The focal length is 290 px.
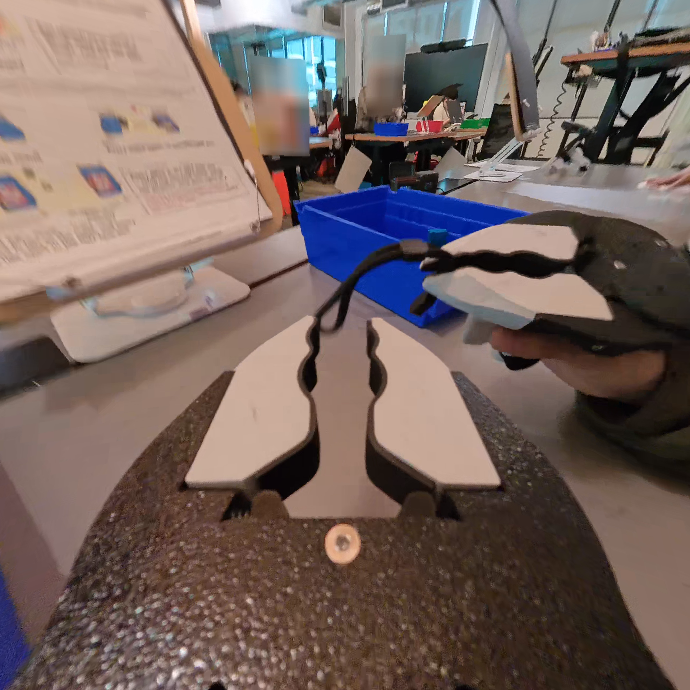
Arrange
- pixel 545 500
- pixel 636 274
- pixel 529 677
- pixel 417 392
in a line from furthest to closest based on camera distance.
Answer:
pixel 636 274 > pixel 417 392 > pixel 545 500 > pixel 529 677

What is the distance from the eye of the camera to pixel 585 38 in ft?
15.380

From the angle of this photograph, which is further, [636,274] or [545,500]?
[636,274]

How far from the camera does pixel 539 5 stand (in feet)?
15.830

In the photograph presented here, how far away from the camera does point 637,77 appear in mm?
2377

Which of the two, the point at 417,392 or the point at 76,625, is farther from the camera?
the point at 417,392

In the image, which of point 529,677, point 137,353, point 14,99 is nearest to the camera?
point 529,677

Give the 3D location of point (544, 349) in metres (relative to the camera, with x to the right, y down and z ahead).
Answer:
(0.115, 0.003, 0.167)

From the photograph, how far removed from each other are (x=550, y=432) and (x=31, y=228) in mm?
454

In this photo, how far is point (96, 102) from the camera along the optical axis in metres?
0.267

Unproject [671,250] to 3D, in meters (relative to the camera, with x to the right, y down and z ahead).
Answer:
(0.187, -0.054, 0.166)

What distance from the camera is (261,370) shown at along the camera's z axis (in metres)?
0.093

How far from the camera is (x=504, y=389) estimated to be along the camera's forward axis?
0.933 ft

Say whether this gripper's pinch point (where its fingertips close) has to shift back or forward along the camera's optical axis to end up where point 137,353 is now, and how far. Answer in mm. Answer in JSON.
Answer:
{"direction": "forward", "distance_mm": 189}

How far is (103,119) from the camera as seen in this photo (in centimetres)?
26.9

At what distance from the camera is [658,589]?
0.534ft

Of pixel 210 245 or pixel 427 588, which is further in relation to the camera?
pixel 210 245

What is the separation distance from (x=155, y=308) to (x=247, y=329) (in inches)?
5.42

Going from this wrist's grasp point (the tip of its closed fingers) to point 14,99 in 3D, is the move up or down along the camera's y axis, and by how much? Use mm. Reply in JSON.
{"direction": "up", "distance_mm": 185}

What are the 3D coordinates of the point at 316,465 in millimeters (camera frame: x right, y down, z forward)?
(-7, 31, 76)

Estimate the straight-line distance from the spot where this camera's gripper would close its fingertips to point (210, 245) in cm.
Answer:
24.7

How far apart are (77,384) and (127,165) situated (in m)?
0.223

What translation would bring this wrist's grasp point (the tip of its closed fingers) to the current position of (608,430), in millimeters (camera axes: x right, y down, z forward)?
(220, 82, 98)

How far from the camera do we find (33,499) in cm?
20.4

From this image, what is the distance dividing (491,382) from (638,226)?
163mm

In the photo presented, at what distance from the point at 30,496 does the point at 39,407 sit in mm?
101

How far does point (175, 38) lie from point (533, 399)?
1.764 ft
